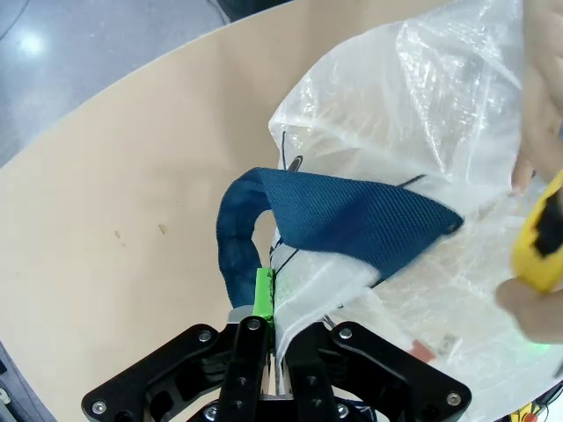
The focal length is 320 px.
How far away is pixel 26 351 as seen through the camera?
33.5 cm

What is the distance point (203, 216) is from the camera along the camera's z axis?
362 millimetres

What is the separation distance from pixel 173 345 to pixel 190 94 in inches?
12.82

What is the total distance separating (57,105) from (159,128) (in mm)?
1174

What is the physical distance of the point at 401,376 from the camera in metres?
0.09

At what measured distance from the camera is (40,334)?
0.34 metres

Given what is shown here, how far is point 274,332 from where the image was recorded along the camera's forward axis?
0.12m

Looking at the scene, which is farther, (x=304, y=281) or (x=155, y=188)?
(x=155, y=188)

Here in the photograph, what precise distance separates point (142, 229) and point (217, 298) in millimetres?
123

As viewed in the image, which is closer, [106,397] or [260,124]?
[106,397]

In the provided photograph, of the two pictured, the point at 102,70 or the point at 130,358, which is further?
the point at 102,70

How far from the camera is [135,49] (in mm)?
1093

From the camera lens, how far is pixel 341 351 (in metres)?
0.10

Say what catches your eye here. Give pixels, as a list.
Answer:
- navy strap [352, 220]

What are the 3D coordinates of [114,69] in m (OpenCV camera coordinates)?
(-0.729, -0.662, 1.088)

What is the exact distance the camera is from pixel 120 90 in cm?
33.1

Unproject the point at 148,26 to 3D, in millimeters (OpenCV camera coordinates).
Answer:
(-602, -865, 1089)

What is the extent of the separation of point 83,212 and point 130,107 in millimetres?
142
